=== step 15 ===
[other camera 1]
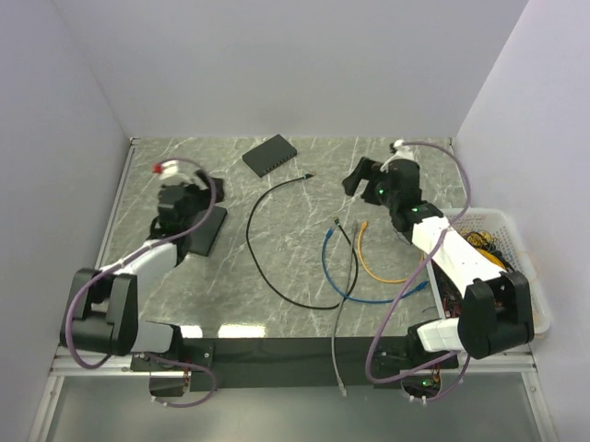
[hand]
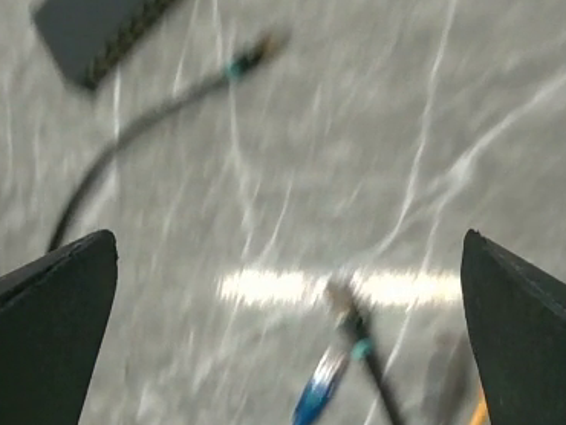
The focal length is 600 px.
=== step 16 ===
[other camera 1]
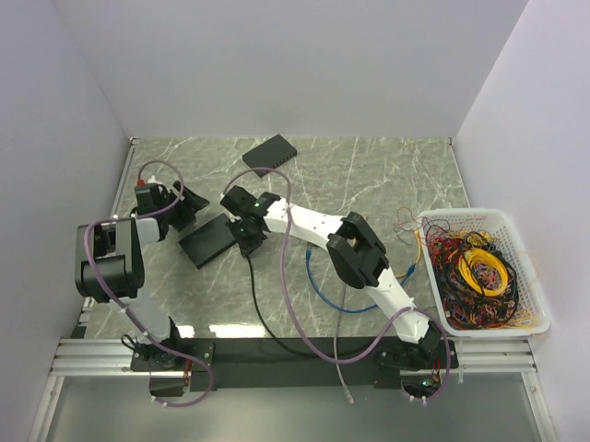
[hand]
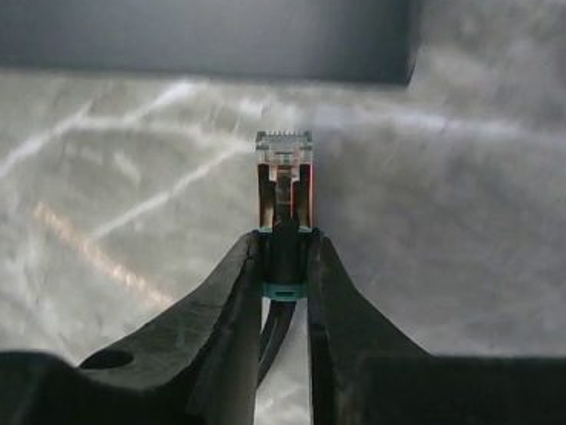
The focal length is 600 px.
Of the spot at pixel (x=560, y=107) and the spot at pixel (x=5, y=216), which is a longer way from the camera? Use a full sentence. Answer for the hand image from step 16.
Of the spot at pixel (x=560, y=107) and the spot at pixel (x=5, y=216), the more distant from the viewpoint is the spot at pixel (x=5, y=216).
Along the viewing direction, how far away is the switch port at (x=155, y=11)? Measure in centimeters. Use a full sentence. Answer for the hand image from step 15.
The distance from the camera to the switch port at (x=155, y=11) is 45.8 centimeters.
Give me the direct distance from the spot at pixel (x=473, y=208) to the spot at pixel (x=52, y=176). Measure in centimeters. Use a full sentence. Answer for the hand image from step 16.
The distance of the spot at pixel (x=473, y=208) from the spot at pixel (x=52, y=176) is about 11.1 centimeters.
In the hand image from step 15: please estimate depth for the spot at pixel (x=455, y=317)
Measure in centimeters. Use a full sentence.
Measured from the camera, the spot at pixel (x=455, y=317) is 31.9 centimeters away.
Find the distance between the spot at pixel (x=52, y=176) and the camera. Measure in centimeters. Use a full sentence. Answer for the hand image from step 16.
The estimated depth of the spot at pixel (x=52, y=176) from the camera is 16.7 centimeters.
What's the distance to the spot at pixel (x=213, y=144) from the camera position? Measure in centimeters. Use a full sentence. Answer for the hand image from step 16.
The spot at pixel (x=213, y=144) lies at roughly 14.7 centimeters from the camera.
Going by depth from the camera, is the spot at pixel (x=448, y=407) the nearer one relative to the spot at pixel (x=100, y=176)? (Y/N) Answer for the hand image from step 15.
Y
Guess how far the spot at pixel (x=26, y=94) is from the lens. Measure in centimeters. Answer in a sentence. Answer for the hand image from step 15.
The camera's distance to the spot at pixel (x=26, y=94) comes out to 53.5 centimeters.
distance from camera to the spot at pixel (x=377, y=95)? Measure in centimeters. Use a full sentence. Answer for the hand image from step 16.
Measured from the camera, the spot at pixel (x=377, y=95) is 12.8 centimeters away.
